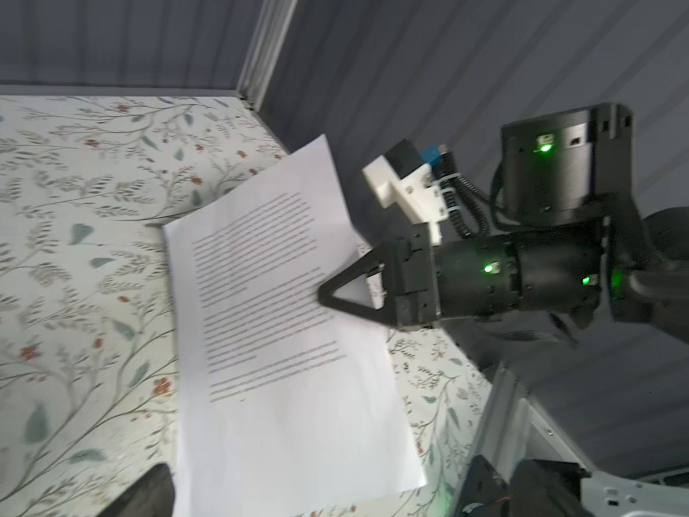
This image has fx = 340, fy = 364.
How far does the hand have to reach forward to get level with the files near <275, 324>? 202 mm
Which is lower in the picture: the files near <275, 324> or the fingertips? The fingertips
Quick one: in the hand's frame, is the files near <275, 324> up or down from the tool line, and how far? Down by 80 mm
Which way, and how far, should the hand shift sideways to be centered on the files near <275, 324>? Left by 56 mm
